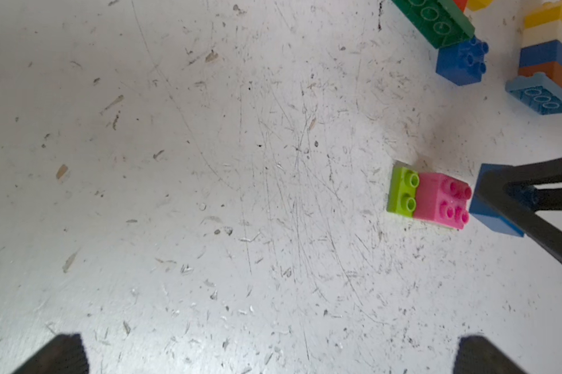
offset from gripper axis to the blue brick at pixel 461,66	6 in to the right; 0 in up.
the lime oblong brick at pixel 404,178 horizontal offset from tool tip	4 in to the right.
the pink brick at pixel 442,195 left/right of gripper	Right.
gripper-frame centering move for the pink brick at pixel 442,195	5 in to the right; 3 in down.
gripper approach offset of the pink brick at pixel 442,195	6 in.
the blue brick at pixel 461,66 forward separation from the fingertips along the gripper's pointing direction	9 in.
